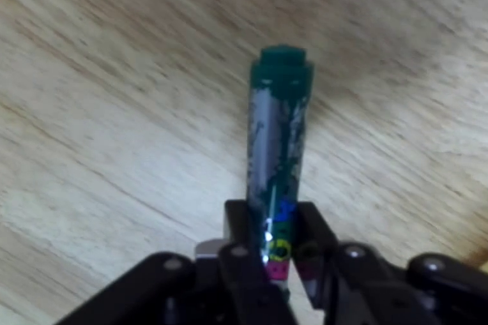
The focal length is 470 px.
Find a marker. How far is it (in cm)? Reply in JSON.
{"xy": [280, 69], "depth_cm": 13.5}
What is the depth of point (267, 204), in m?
0.153
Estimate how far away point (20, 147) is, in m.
0.226
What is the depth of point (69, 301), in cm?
26.3
